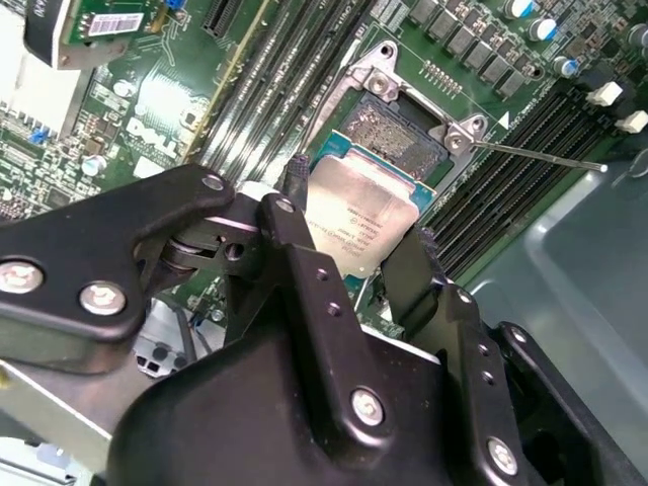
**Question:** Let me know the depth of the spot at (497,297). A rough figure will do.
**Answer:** 0.22 metres.

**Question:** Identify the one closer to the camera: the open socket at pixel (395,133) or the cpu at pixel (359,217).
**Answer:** The cpu.

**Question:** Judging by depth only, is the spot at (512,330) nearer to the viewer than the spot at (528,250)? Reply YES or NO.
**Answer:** YES.

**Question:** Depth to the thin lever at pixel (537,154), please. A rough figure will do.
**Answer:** 0.19 metres.

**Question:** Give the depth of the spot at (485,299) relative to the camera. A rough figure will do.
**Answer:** 0.22 metres.

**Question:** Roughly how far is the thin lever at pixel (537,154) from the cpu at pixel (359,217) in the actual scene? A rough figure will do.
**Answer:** 0.11 metres.

